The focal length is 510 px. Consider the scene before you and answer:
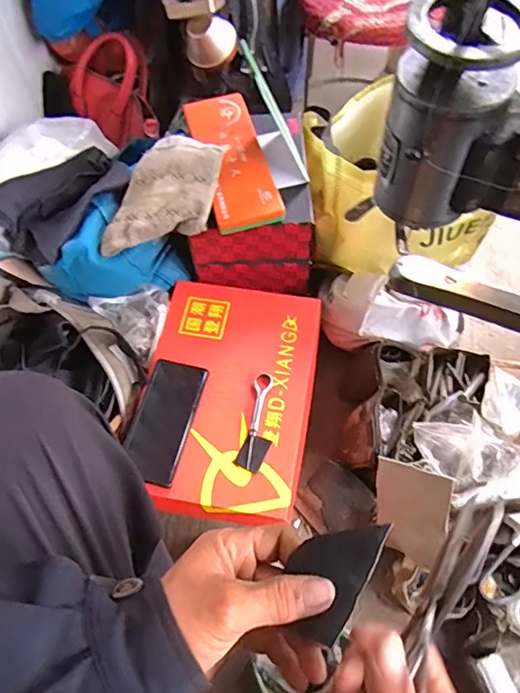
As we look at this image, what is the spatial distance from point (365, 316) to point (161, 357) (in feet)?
0.932

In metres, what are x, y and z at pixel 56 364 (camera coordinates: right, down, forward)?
(-0.275, 0.025, 0.690)

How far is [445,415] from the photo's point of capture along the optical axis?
0.675 metres

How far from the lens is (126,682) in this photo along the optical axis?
255 millimetres

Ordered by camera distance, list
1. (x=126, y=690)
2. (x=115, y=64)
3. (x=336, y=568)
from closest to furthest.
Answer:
(x=126, y=690) → (x=336, y=568) → (x=115, y=64)

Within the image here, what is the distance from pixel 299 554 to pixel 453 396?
0.416 meters

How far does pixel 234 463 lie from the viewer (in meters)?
0.627

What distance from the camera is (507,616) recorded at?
58.7cm

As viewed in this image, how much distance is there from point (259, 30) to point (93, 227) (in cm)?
43.5

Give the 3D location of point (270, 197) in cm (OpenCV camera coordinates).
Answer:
(1.3, -18.9, 64.5)

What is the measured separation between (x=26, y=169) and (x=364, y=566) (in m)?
0.686

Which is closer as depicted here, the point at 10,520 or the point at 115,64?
the point at 10,520

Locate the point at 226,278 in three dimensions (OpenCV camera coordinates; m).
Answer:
(-0.049, -0.100, 0.750)

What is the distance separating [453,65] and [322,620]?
0.293 meters

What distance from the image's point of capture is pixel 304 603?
29.2 cm

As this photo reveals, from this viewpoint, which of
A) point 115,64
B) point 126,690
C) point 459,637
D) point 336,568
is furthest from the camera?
point 115,64

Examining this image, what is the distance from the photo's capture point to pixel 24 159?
0.720 m

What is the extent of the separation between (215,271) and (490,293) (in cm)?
44.4

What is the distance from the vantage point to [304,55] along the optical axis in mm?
946

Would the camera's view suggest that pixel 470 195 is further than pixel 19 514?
No

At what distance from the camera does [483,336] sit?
2.717 ft

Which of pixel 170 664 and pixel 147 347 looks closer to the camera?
pixel 170 664

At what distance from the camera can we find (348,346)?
2.530 ft
